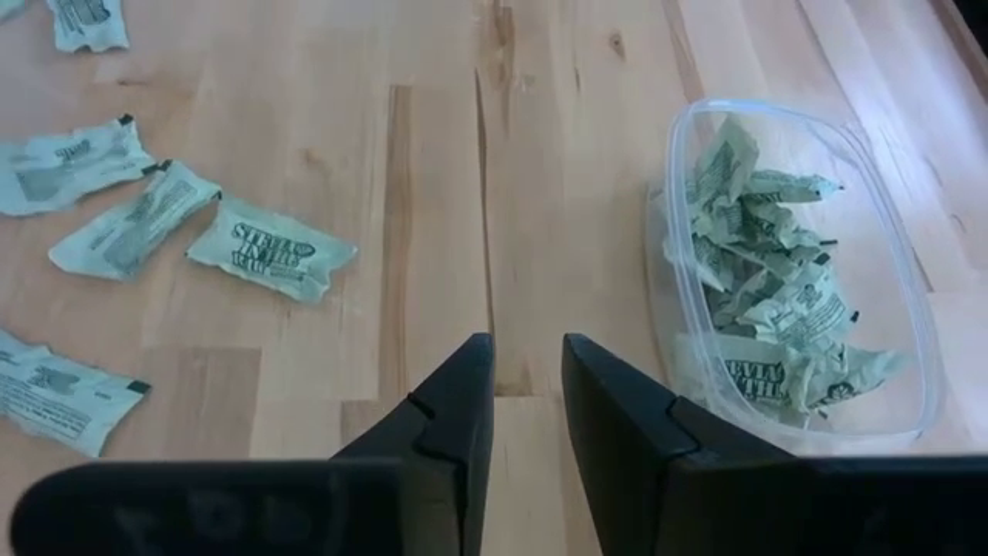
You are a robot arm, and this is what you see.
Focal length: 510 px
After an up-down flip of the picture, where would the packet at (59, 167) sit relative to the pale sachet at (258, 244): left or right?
left
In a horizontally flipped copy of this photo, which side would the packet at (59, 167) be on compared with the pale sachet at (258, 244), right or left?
right
